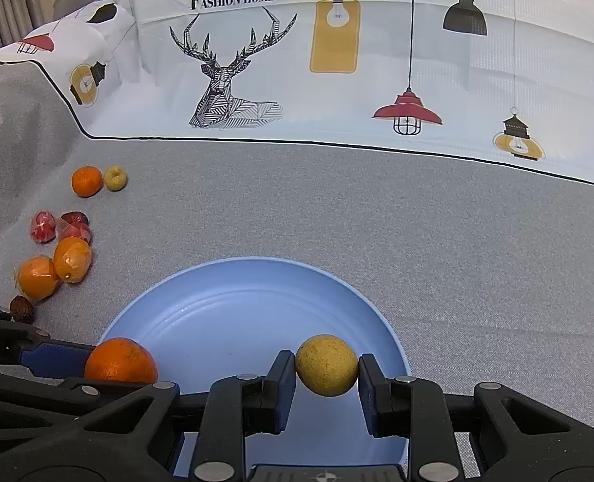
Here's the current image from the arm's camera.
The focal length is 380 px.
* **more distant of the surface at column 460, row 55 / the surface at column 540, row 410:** the surface at column 460, row 55
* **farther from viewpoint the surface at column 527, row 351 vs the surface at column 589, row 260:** the surface at column 589, row 260
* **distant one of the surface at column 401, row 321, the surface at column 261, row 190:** the surface at column 261, row 190
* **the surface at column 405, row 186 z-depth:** 34.7 cm
